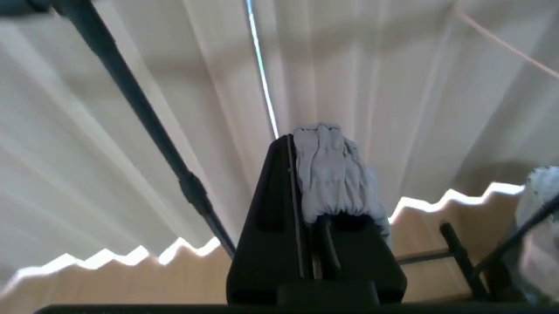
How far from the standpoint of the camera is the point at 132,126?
0.66 m
